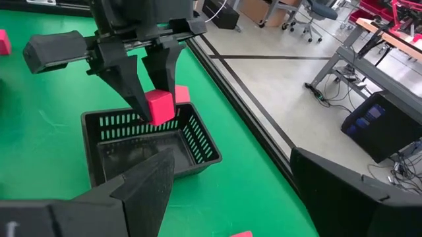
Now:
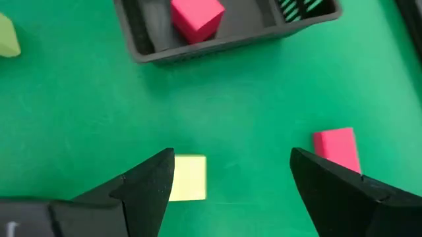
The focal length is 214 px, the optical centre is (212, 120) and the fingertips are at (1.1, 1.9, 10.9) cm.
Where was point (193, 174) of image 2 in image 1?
out of view
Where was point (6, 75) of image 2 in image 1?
out of view
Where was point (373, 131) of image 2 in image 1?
[267, 233]
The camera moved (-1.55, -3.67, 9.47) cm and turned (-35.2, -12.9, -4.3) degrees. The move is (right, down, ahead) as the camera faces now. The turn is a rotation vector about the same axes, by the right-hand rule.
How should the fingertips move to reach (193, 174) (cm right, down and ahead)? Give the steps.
Match in image 1: out of view, so can't triangulate
Depth by eye: about 13.3 cm
Right of the camera = (x - centre x) * depth / focal length = (193 - 212) * 13.3 / 214 = -1.2 cm
Down from the camera = (y - centre y) * depth / focal length = (174 - 120) * 13.3 / 214 = 3.4 cm
From the fingertips = (right, down, depth) - fingertips = (-1.2, 3.4, 13.3) - (1.1, 1.9, 10.9) = (-2.3, 1.5, 2.4) cm
Would closing now pinch that exact spot? no
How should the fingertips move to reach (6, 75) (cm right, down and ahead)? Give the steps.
Match in image 1: out of view, so can't triangulate
Depth by eye: about 15.4 cm
Right of the camera: about -15.0 cm
Down from the camera: about -3.3 cm
From the fingertips = (right, down, depth) - fingertips = (-15.0, -3.3, 15.4) - (1.1, 1.9, 10.9) = (-16.1, -5.2, 4.5) cm
Would closing now pinch that exact spot? no
